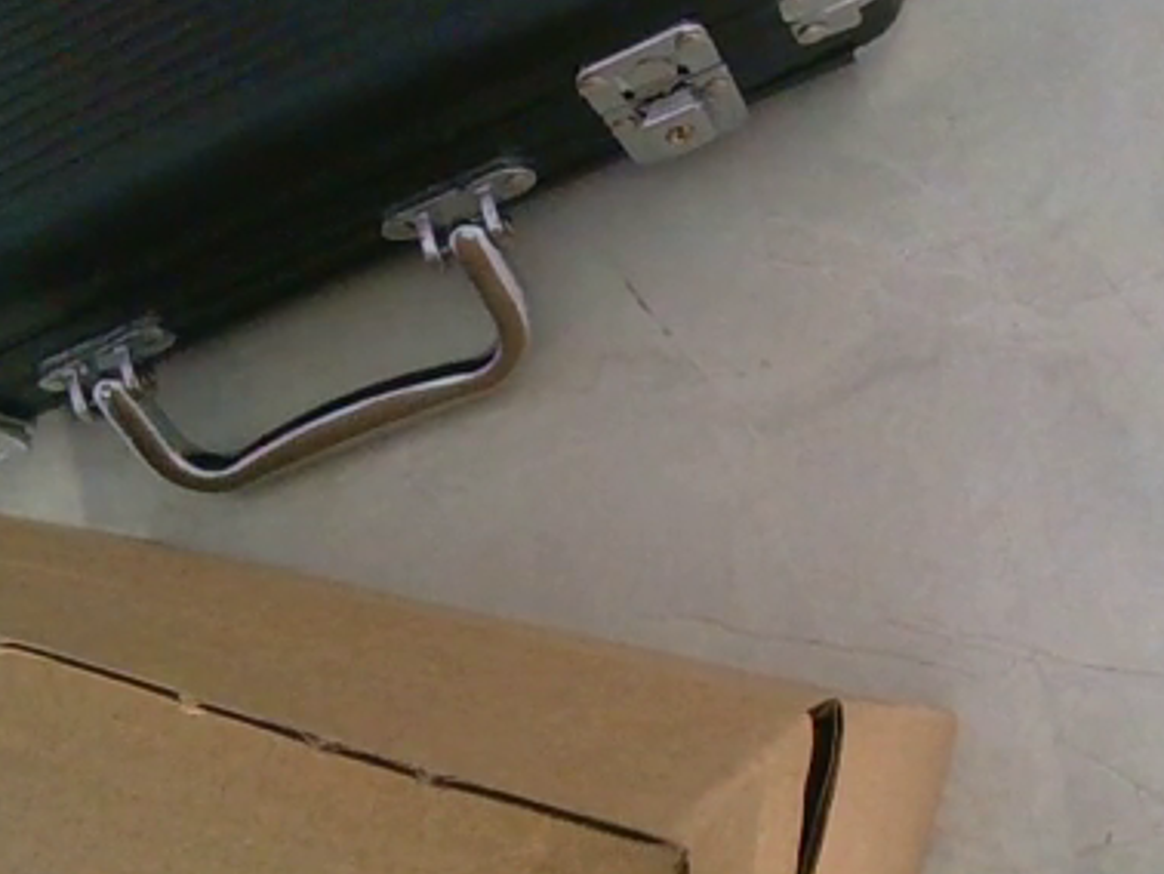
I'm wondering whether the metal latch seen at (669, 100) is less wide than 4.6 cm. (Y/N)

Y

Depth estimate for the cardboard, please.

around 10.8 cm

How far away from the viewer does the metal handle sit?

around 28.0 cm

Calculate the distance from the metal latch seen at (669, 100) to the metal handle seen at (401, 398).

around 9.2 cm

